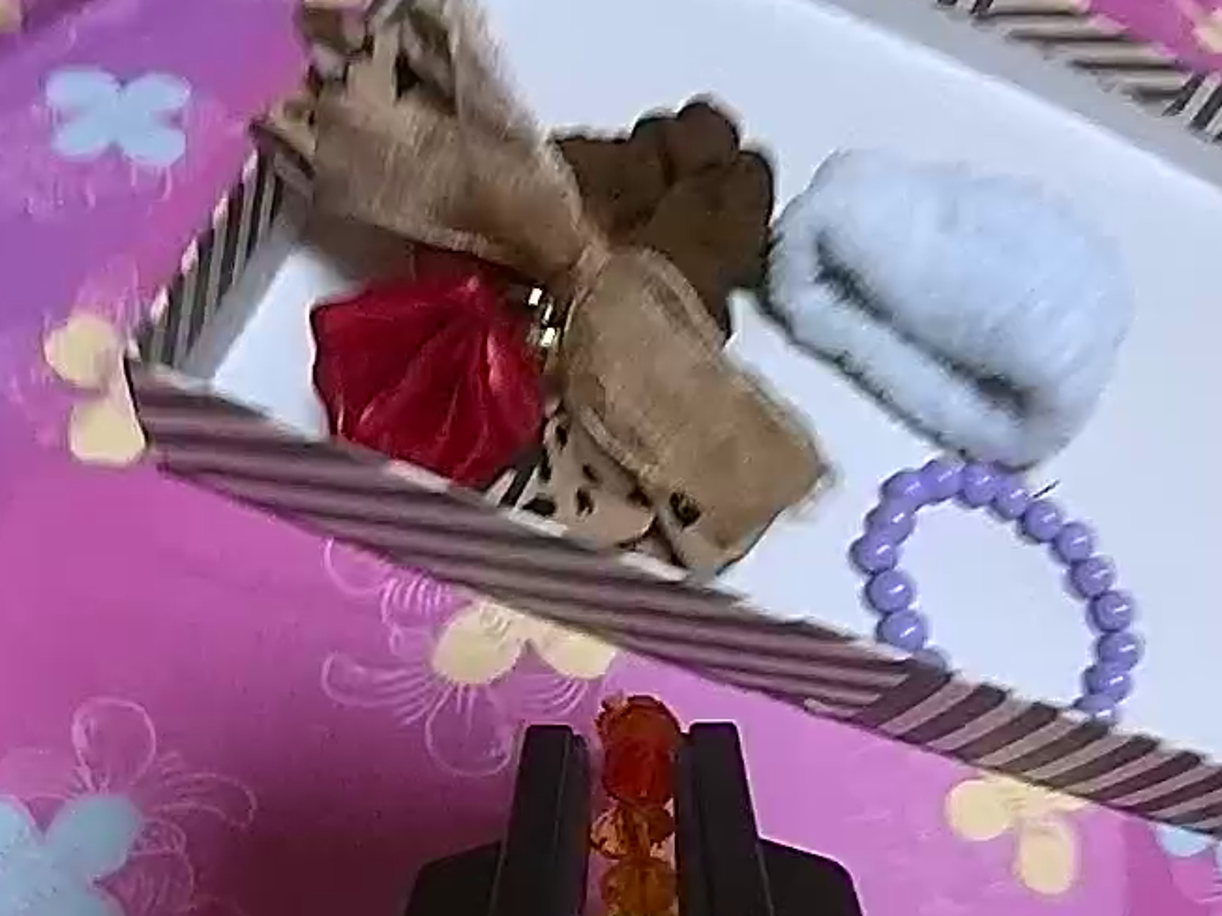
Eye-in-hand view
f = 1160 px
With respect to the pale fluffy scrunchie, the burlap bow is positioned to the left in the frame.
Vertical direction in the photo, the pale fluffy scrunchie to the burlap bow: up.
